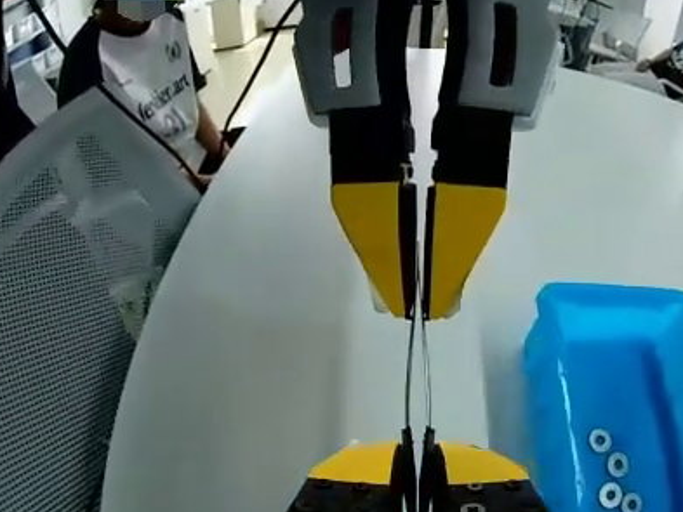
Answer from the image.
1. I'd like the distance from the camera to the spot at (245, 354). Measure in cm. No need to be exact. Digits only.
23
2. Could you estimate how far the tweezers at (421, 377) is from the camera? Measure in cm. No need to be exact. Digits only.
21
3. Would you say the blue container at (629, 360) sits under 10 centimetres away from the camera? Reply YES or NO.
NO.
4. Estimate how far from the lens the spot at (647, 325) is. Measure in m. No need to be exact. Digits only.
0.18
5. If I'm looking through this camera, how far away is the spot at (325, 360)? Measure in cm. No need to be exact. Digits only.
22
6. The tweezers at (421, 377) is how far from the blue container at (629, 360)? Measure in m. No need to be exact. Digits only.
0.15
